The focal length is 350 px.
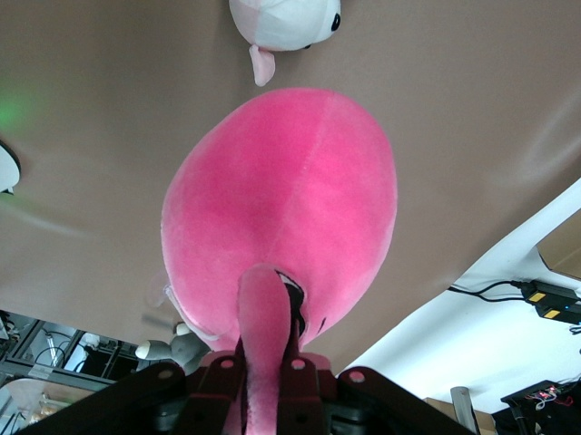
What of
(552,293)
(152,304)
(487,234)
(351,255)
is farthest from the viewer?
(152,304)

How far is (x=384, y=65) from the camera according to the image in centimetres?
47.9

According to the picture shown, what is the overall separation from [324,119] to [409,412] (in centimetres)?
14.2

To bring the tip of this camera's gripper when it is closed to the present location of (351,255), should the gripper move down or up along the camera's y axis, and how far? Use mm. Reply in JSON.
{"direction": "up", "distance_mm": 45}

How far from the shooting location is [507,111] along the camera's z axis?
507mm

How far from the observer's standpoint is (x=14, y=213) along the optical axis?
734 mm

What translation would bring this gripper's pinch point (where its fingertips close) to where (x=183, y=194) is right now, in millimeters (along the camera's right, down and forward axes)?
(-45, -76, 15)

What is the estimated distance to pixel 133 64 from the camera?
0.500m

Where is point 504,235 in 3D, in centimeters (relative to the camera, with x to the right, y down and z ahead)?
(40.9, 2.7, 67.7)

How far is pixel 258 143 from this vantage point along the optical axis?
0.178 meters

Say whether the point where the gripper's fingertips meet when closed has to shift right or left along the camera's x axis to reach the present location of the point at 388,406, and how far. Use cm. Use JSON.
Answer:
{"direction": "right", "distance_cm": 3.7}

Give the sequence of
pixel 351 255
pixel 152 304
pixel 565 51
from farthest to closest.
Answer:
pixel 152 304
pixel 565 51
pixel 351 255

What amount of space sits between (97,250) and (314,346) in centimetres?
66.9

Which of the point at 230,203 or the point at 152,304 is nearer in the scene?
the point at 230,203

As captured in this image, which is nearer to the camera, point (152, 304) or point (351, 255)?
point (351, 255)

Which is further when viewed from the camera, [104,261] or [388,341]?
[388,341]

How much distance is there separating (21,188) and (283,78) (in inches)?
22.23

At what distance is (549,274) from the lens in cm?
78.3

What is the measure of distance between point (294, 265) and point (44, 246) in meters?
0.867

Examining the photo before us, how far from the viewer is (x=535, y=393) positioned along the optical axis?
122.3cm

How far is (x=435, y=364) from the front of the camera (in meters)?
1.132

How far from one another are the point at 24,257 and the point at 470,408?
1445mm

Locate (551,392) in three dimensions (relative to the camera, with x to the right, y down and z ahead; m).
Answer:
(0.893, 0.594, 1.208)

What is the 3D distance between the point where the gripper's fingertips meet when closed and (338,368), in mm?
1112

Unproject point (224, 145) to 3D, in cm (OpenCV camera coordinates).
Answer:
(-3.5, -3.9, 18.2)

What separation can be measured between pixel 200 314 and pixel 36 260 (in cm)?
89.9

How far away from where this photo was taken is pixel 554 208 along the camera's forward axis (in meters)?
0.648
